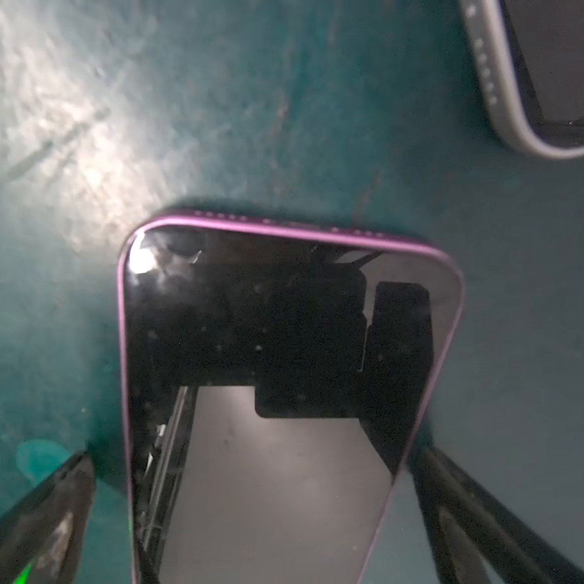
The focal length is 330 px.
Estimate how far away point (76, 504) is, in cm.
9.0
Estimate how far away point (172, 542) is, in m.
0.107
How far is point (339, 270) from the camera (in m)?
0.073
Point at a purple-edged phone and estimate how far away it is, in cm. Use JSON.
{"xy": [287, 327], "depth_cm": 7.8}
